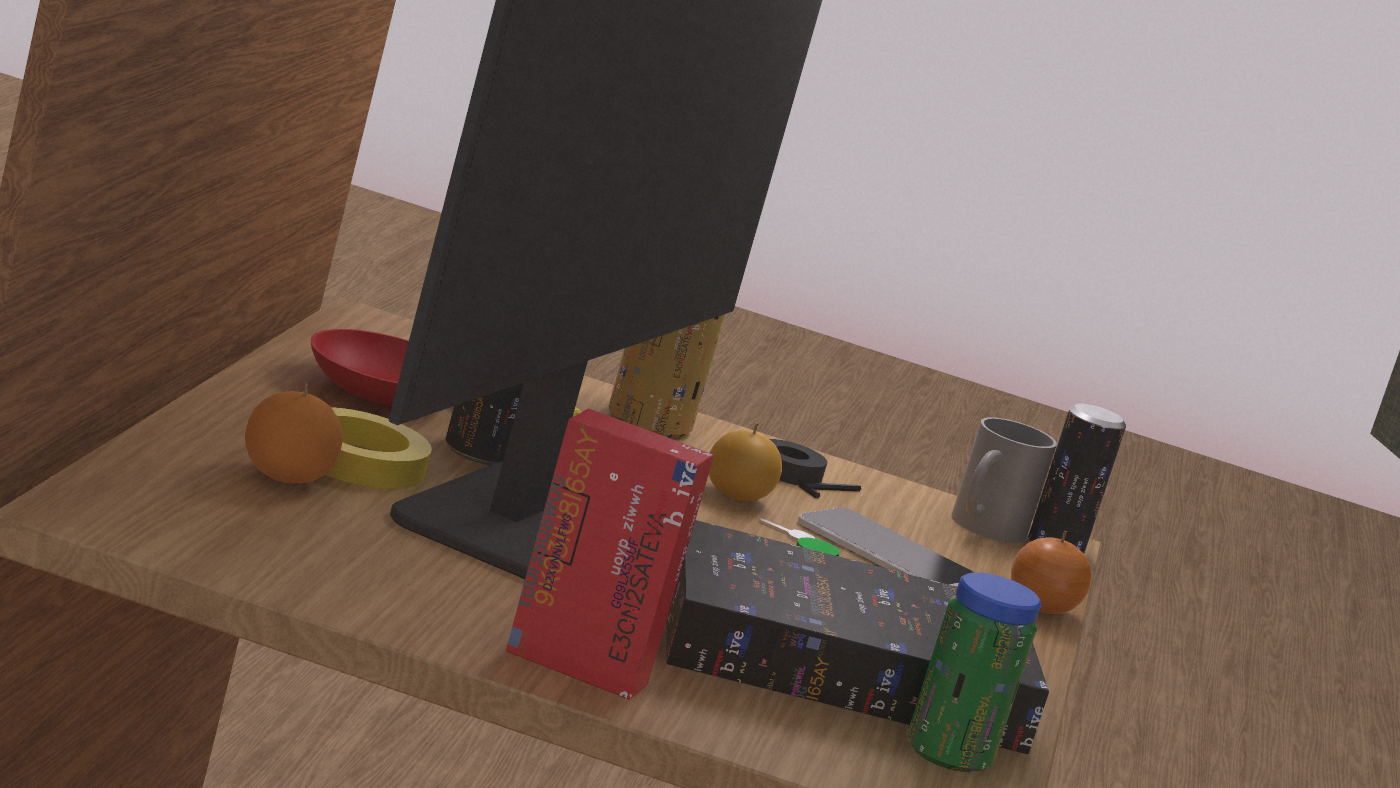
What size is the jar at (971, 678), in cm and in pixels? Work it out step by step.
True size ≈ 14.1 cm
Opposite edges: (943, 766), (1005, 578)
Size in the image = √((1005 - 943)² + (766 - 578)²) = 198 px
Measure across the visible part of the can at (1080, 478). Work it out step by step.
True size ≈ 5.2 cm
Opposite edges: (1050, 469), (1105, 487)
Size in the image = √((1105 - 1050)² + (487 - 469)²) = 58 px
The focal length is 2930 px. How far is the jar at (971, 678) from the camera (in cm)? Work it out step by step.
Distance from the camera = focal length × true size / size in the image = 2930 × 14.1 / 198 = 208.7 cm
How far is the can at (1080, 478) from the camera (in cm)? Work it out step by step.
Distance from the camera = focal length × true size / size in the image = 2930 × 5.2 / 58 = 262.7 cm
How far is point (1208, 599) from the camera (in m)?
5.849
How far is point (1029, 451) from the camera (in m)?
2.618
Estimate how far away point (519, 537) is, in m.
2.276
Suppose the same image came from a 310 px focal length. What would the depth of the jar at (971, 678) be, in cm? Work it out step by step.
Distance from the camera = focal length × true size / size in the image = 310 × 14.1 / 198 = 22.1 cm
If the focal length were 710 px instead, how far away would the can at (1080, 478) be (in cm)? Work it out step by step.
Distance from the camera = focal length × true size / size in the image = 710 × 5.2 / 58 = 63.7 cm
